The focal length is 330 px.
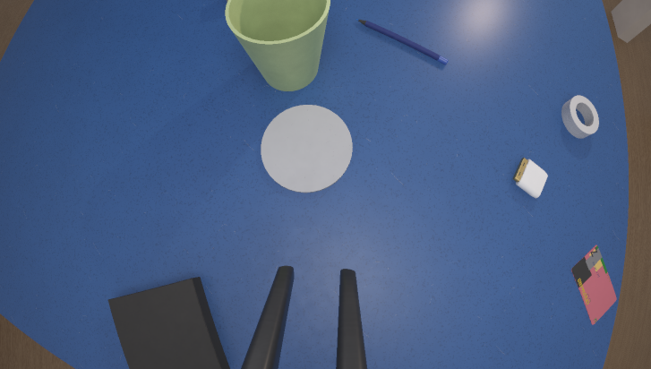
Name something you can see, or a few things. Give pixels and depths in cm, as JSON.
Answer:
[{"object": "pen", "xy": [404, 41], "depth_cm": 35.1}, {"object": "box", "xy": [169, 335], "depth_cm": 27.6}, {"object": "plug", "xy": [530, 177], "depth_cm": 31.1}, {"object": "coaster", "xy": [306, 149], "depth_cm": 32.9}, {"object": "card", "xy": [594, 284], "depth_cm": 29.5}, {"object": "cup", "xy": [280, 20], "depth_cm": 31.5}]

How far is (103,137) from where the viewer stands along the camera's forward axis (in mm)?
342

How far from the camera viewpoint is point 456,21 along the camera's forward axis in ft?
1.19

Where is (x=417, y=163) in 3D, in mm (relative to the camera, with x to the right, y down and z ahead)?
(93, -22, 328)

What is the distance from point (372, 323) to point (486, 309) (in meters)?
0.12

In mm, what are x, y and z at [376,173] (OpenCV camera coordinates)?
(51, -11, 327)

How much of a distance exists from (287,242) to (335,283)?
0.06m

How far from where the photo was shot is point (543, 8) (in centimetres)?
37.3

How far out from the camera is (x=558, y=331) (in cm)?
28.8

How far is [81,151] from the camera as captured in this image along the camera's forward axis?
1.113 ft

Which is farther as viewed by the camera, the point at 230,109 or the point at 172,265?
the point at 230,109

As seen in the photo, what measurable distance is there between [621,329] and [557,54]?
137.2 cm

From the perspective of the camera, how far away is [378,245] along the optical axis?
1.026 feet

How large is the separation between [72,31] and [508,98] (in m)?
0.63

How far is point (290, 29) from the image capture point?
0.33 m

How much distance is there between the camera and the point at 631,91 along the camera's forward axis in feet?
3.76
